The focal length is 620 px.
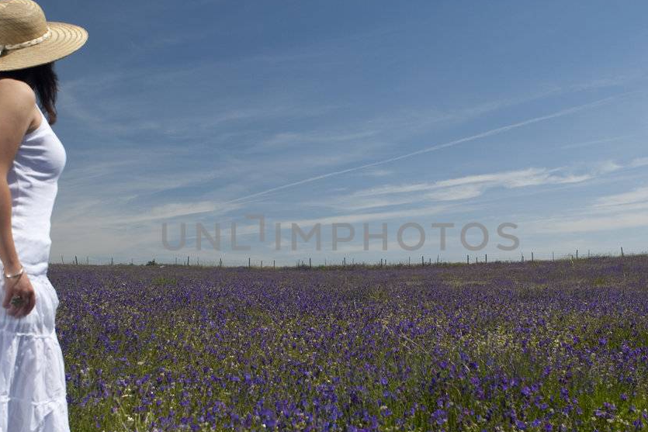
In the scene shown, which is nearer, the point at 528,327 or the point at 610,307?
the point at 528,327

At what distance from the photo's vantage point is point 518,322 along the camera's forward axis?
6859 millimetres

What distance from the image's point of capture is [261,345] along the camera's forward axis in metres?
5.79

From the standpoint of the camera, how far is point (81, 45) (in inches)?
103

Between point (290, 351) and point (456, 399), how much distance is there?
1.79 metres

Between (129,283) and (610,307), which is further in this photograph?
(129,283)

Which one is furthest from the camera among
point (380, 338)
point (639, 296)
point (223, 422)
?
point (639, 296)

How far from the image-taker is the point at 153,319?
717 centimetres

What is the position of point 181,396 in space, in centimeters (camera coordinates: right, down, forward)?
(-93, 118, 403)

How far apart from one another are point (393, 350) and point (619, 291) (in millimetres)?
8037

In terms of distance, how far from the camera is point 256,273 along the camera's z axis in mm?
24695

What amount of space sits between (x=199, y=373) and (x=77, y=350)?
4.04ft

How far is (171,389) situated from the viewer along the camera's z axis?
4124 millimetres

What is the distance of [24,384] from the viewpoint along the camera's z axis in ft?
7.73

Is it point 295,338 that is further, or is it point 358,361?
point 295,338

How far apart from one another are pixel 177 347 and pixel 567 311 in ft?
16.9

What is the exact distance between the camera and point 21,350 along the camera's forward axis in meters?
2.35

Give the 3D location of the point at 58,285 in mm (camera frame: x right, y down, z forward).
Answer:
(-5445, 1444, 12830)

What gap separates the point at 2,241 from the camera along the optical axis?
215cm

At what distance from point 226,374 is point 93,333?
6.71 ft

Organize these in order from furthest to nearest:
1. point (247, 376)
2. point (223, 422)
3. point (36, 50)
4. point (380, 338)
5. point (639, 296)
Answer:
point (639, 296), point (380, 338), point (247, 376), point (223, 422), point (36, 50)

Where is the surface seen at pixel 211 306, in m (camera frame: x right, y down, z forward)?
(-1.59, 1.30, 8.77)

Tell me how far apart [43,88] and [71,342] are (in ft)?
11.8
